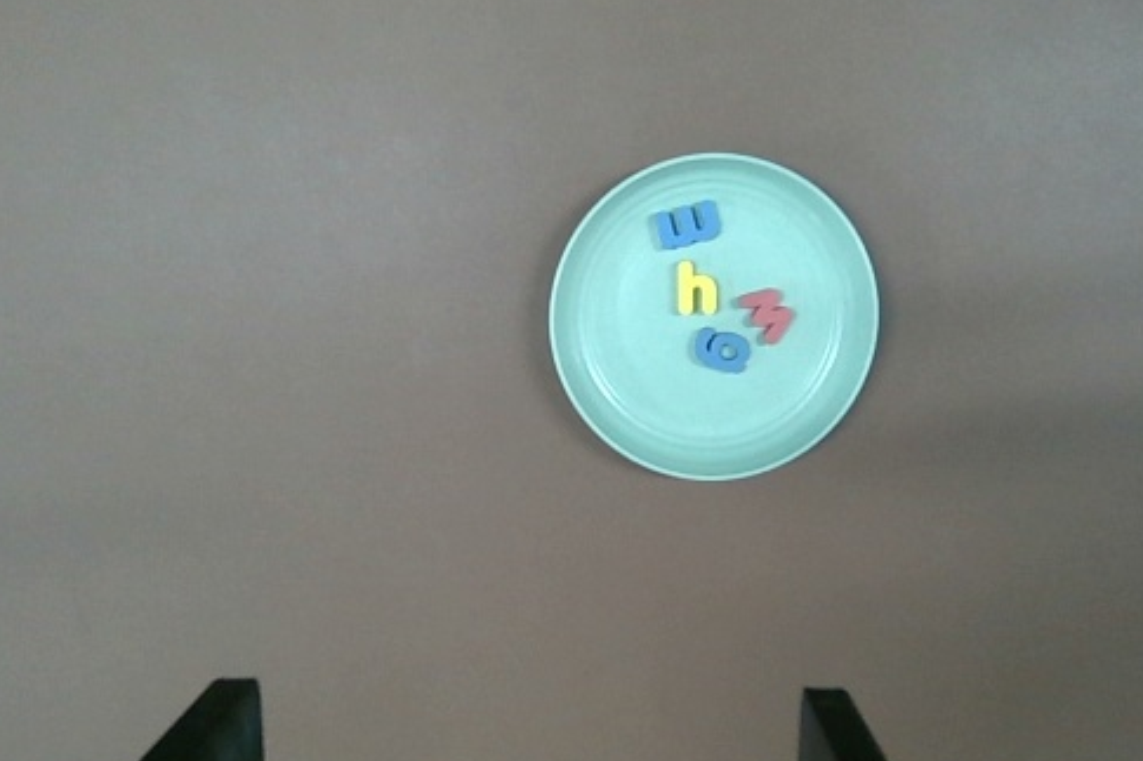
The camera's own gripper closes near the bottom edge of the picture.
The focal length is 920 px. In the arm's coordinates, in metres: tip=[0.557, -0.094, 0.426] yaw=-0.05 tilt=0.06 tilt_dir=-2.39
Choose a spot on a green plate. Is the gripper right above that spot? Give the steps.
Green plate: at (630, 378)
Where the gripper would land: (602, 396)
Offset right in the image ≈ 0.018 m
Offset up in the image ≈ 0.010 m
Image right, in the arm's axes = (cos(yaw), sin(yaw)) = (cos(-0.05), sin(-0.05)) = (0.999, -0.050)
Image up, in the arm's axes = (-sin(yaw), cos(yaw)) = (0.050, 0.999)
Move = offset right * image right + offset up * image up = 0.018 * (0.999, -0.050) + 0.010 * (0.050, 0.999) = (0.018, 0.009) m
Goal = tip + move = (0.557, -0.094) + (0.018, 0.009) = (0.575, -0.085) m
Length of the move = sqrt(0.018^2 + 0.009^2) = 0.02012 m
Lined up (within 0.02 m)? 0.02012 >= 0.02, so no
